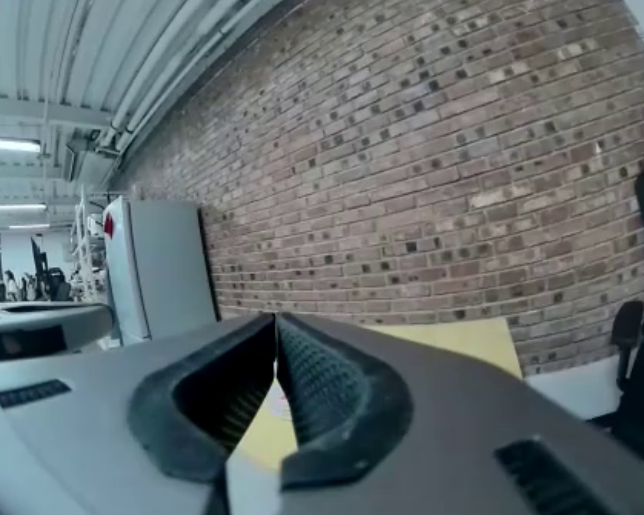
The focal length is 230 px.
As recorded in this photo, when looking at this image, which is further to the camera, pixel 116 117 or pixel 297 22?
pixel 116 117

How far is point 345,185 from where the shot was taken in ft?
3.337

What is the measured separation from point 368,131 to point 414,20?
0.557 meters

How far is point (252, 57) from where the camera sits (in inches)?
42.22

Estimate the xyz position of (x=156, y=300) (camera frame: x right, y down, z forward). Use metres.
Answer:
(-0.989, 0.317, 1.225)

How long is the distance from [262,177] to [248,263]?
0.547 m

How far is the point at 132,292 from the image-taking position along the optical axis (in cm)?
110.4

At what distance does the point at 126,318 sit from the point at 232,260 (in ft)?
2.766

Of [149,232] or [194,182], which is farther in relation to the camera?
[194,182]

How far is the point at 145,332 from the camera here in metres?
1.155

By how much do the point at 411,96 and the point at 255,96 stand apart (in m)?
0.905

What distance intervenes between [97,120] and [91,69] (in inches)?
29.33

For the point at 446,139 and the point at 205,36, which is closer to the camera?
the point at 446,139

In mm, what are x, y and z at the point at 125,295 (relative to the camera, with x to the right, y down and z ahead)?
(-1214, 320, 1183)

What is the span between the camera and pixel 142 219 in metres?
1.146

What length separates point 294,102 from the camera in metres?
1.028

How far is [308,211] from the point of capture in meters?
1.137

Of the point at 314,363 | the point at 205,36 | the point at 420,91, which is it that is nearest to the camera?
the point at 314,363

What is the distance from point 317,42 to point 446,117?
76.9 centimetres

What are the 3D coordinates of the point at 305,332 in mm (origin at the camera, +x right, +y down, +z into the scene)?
(-6, 31, 97)

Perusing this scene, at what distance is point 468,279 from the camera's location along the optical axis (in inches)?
34.37

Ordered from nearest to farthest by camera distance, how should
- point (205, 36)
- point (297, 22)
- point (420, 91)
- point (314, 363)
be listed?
1. point (314, 363)
2. point (420, 91)
3. point (297, 22)
4. point (205, 36)

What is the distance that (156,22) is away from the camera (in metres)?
0.868
